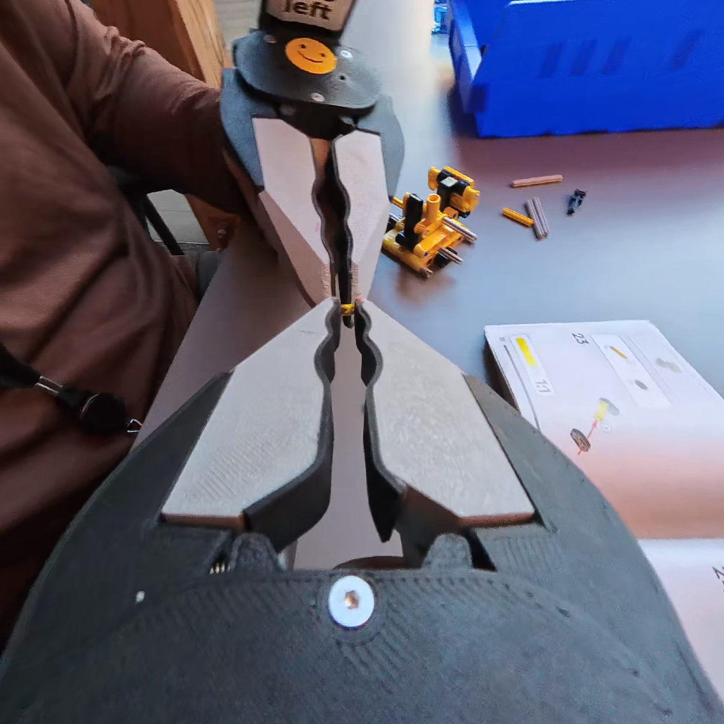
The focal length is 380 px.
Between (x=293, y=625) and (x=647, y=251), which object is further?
(x=647, y=251)

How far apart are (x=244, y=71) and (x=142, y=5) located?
83.8cm

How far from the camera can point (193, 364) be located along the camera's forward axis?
24.1 cm

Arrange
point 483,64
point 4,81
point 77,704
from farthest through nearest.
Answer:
point 483,64, point 4,81, point 77,704

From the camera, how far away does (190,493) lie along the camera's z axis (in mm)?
68

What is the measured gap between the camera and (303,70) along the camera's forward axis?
0.590 feet

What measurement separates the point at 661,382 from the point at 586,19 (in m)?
0.254

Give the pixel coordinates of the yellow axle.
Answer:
(347, 308)

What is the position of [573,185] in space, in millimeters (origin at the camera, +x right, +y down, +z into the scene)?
(170, -144, 306)

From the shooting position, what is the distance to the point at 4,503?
0.232 m

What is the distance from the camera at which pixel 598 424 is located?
18.6cm

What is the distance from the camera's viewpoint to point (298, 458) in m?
0.075

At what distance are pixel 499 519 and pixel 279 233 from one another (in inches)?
5.32

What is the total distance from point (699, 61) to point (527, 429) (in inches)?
14.94

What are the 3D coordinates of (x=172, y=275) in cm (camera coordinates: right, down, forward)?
(-19.2, -9.0, 37.7)

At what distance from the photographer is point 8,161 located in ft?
0.757

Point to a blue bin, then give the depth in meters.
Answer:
[633,55], 0.277 meters

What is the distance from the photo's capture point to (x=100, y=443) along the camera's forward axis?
283mm

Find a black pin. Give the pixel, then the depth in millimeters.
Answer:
[575,200], 290 millimeters

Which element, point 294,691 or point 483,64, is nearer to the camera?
point 294,691
